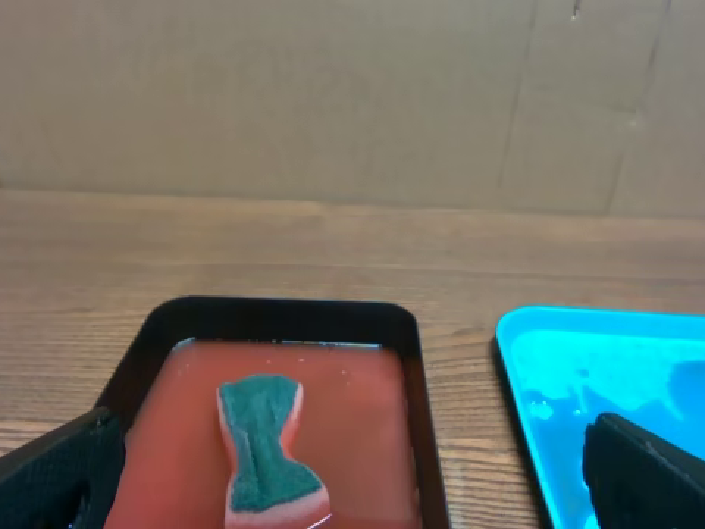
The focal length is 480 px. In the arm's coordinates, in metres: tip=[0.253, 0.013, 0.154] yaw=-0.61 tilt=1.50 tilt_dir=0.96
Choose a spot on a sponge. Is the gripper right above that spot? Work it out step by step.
Sponge: at (276, 494)
Where the gripper would land: below the picture
Gap right in the picture ≈ -0.031 m
Gap up in the picture ≈ 0.079 m
Picture right, in the arm's axes = (cos(yaw), sin(yaw)) = (cos(-0.61), sin(-0.61)) = (0.820, -0.573)
Picture up, in the arm's axes = (-sin(yaw), cos(yaw)) = (0.573, 0.820)
Move = gap right * picture right + gap up * picture up = -0.031 * (0.820, -0.573) + 0.079 * (0.573, 0.820) = (0.020, 0.083) m
Goal = tip + move = (0.253, 0.013) + (0.020, 0.083) = (0.273, 0.096) m
Distance to move = sqrt(0.020^2 + 0.083^2) = 0.085 m
Lined up (within 0.02 m)? 0.085 >= 0.02, so no
